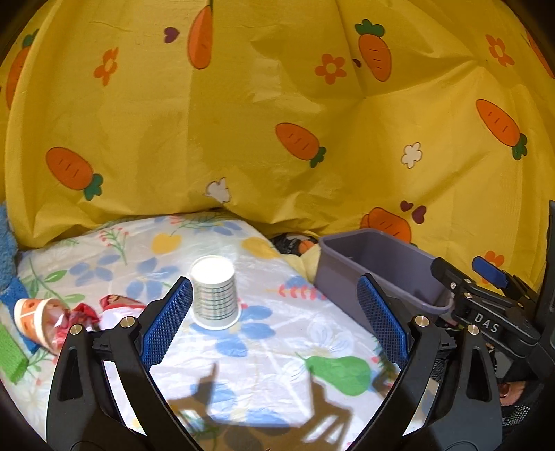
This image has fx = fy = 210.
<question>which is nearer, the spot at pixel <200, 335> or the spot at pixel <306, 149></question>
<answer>The spot at pixel <200, 335></answer>
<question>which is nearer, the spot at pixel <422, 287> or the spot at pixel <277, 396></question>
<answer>The spot at pixel <277, 396></answer>
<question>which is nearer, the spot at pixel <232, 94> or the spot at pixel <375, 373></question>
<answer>The spot at pixel <375, 373></answer>
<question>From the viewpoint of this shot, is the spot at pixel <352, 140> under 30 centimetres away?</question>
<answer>Nope</answer>
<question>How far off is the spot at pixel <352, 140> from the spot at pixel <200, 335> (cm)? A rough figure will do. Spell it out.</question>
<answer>Fifty-nine centimetres</answer>
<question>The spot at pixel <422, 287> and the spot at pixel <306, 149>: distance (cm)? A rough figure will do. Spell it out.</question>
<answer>Forty-four centimetres</answer>
